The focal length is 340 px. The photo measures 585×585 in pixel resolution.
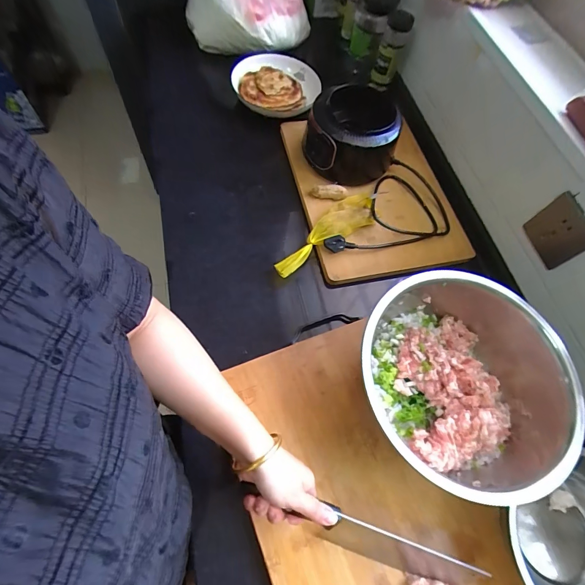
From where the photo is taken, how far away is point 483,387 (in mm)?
451

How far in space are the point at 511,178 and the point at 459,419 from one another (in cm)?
65.5

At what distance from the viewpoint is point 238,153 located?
0.906 meters

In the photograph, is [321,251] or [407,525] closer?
[407,525]

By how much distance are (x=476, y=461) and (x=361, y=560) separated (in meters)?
0.194

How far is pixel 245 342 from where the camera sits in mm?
531

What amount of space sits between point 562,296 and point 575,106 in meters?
0.389

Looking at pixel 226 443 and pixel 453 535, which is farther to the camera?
pixel 453 535

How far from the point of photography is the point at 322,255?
607 mm

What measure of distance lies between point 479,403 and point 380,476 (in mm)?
165

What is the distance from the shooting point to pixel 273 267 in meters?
0.588

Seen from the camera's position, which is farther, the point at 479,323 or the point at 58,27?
the point at 58,27

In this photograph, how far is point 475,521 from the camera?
43.4 cm

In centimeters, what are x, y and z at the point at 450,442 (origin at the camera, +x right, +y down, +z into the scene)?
(20.4, 19.3, 43.5)

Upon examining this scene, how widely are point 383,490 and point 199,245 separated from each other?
47.6 cm

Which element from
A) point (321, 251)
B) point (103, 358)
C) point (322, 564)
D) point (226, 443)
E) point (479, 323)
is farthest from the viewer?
point (479, 323)

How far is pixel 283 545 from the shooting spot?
408mm

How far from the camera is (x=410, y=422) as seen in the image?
447mm

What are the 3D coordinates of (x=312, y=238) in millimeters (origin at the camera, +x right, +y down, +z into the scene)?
(36, -95, 594)

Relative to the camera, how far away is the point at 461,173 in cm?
89.5

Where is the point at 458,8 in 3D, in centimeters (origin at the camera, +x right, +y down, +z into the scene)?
(33.6, -57.4, 68.4)

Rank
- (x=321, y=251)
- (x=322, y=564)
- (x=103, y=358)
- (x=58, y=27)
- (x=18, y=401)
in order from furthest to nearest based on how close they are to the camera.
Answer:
(x=58, y=27)
(x=321, y=251)
(x=322, y=564)
(x=103, y=358)
(x=18, y=401)

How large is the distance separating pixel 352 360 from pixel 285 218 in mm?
306
